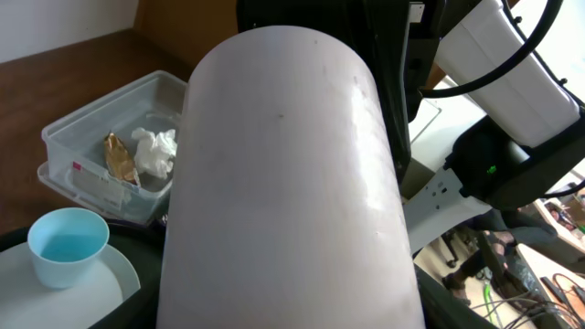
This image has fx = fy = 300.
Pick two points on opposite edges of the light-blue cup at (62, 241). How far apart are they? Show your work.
True size ≈ 7.8 cm
Edge pixels: (38, 219), (88, 266)
Apparent size = √((88 − 38)² + (266 − 219)²) = 69 px
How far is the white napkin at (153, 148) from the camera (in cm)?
56.6
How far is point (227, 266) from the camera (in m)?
0.063
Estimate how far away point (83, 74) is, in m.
0.662
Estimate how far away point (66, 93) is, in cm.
59.8
